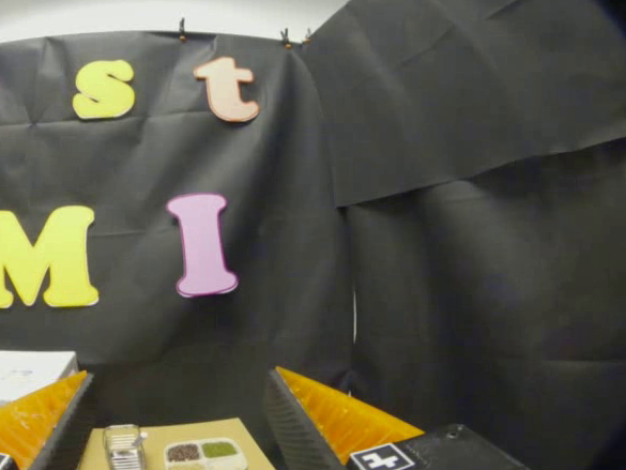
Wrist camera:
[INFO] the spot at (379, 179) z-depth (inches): 43
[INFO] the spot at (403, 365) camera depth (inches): 39
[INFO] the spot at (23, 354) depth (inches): 24
